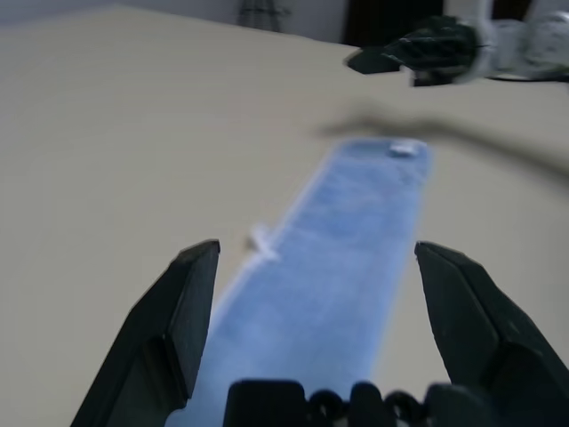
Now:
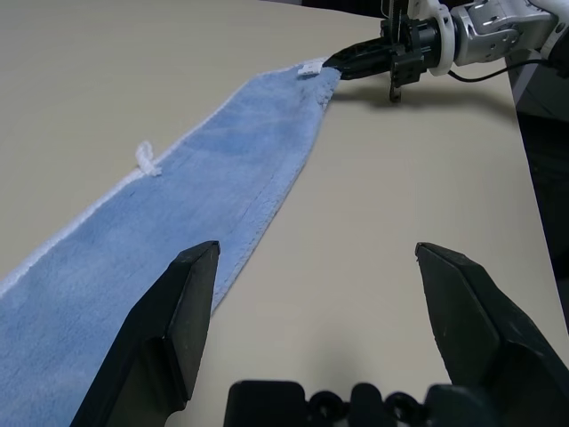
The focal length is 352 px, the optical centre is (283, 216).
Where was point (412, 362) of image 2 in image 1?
out of view
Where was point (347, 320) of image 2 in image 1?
hidden
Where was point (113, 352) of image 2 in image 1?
on the gripper
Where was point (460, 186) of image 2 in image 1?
[550, 269]
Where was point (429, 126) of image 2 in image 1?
[512, 201]
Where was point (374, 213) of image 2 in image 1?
hidden
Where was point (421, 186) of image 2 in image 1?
[513, 267]
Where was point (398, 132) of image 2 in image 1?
[483, 207]
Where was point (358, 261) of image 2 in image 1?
hidden
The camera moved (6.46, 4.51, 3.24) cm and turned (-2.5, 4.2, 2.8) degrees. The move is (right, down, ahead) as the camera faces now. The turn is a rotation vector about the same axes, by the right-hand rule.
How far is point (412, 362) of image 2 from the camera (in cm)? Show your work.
In image 1: out of view, so can't triangulate
Depth ≈ 18.0 cm
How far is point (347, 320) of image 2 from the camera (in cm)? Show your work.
In image 1: hidden, so can't triangulate
Depth ≈ 19.4 cm
